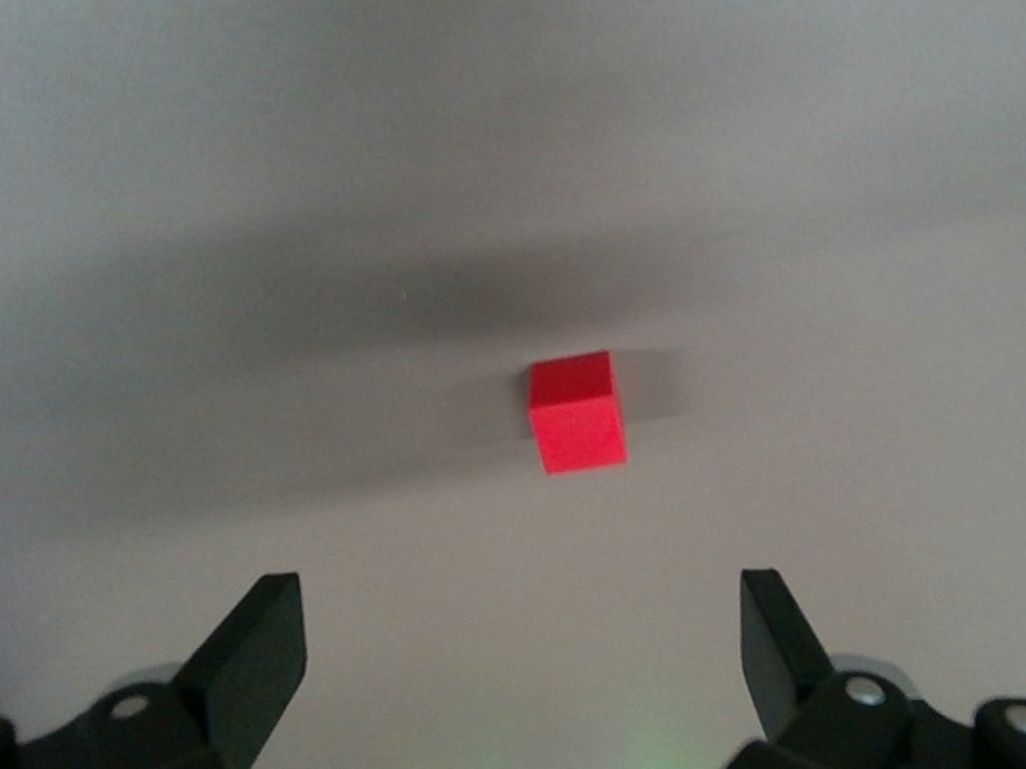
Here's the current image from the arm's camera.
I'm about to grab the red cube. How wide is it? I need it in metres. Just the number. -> 0.037
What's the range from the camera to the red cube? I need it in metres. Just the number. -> 0.297
